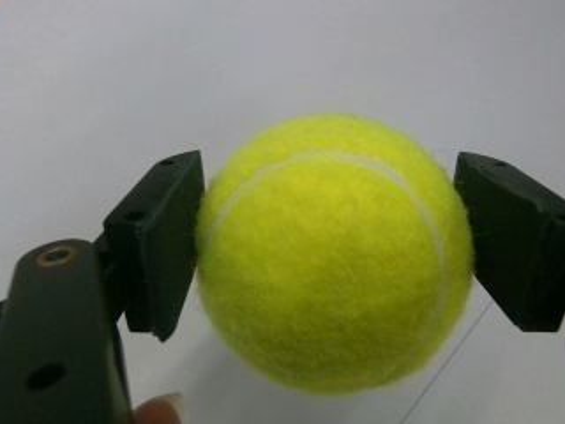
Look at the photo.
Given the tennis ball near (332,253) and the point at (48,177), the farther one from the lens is the point at (48,177).
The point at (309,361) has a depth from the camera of 0.087 meters.
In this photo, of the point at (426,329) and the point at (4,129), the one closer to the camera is the point at (426,329).
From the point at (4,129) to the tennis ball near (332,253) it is 0.193 meters.
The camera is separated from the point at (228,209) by 0.091 meters.
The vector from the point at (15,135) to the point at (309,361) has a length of 0.189 meters.
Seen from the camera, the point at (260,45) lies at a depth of 0.217 meters.
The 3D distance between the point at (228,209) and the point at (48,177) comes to 0.139 meters.
